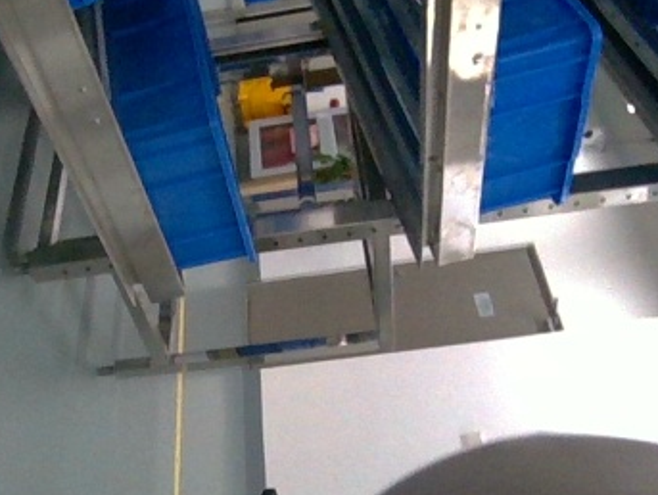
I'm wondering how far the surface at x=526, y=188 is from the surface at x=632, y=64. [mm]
524 millimeters
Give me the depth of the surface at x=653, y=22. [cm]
164.1 centimeters
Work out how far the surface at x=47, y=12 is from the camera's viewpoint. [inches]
38.1 inches
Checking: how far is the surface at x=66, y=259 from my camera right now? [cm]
155.8 centimeters
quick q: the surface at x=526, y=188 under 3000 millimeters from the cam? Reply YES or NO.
YES
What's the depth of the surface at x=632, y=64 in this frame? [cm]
168.7 centimeters
